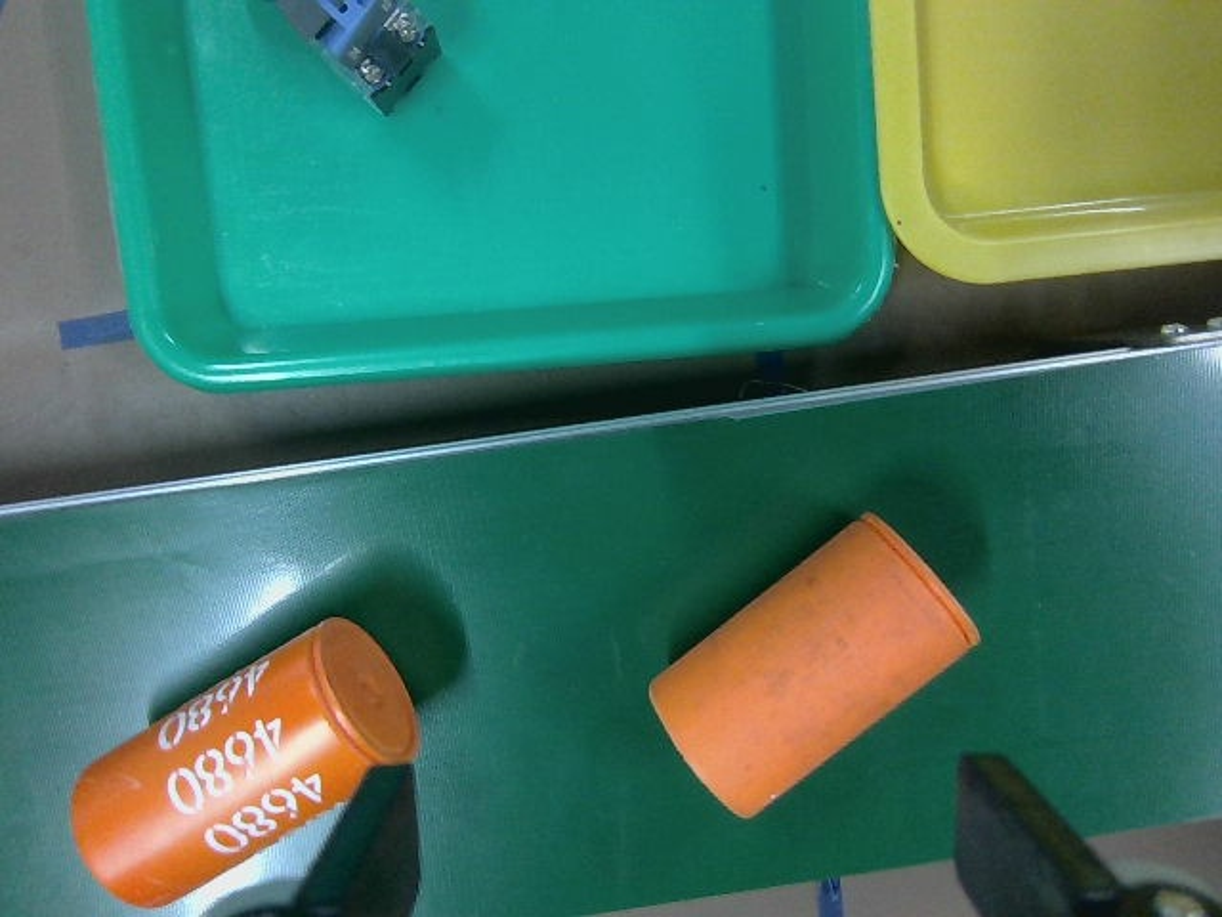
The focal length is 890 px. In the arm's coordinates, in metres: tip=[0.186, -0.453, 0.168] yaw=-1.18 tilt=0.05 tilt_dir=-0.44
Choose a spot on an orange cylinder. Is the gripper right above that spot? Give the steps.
Orange cylinder: at (273, 746)
Where the gripper would land: (643, 623)
Offset right in the image ≈ -0.098 m
Offset up in the image ≈ -0.021 m
Image right, in the arm's axes = (cos(yaw), sin(yaw)) = (cos(-1.18), sin(-1.18)) = (0.381, -0.925)
Image up, in the arm's axes = (-sin(yaw), cos(yaw)) = (0.925, 0.381)
Move = offset right · image right + offset up · image up = -0.098 · (0.381, -0.925) + (-0.021) · (0.925, 0.381) = (-0.057, 0.083) m
Target = tip + move = (0.186, -0.453) + (-0.057, 0.083) = (0.129, -0.370) m
Distance to move = √((-0.057)² + 0.083²) = 0.101 m
Lined up (within 0.02 m)? 0.101 ≥ 0.02, so no
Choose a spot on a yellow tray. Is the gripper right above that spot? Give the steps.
Yellow tray: at (1051, 128)
Where the gripper would land: (643, 623)
Offset right in the image ≈ 0.152 m
Offset up in the image ≈ 0.158 m
Image right, in the arm's axes = (cos(yaw), sin(yaw)) = (cos(-1.18), sin(-1.18)) = (0.381, -0.925)
Image up, in the arm's axes = (-sin(yaw), cos(yaw)) = (0.925, 0.381)
Move = offset right · image right + offset up · image up = 0.152 · (0.381, -0.925) + 0.158 · (0.925, 0.381) = (0.204, -0.080) m
Target = tip + move = (0.186, -0.453) + (0.204, -0.080) = (0.390, -0.533) m
Distance to move = √(0.204² + (-0.080)²) = 0.219 m
Lined up (within 0.02 m)? 0.219 ≥ 0.02, so no
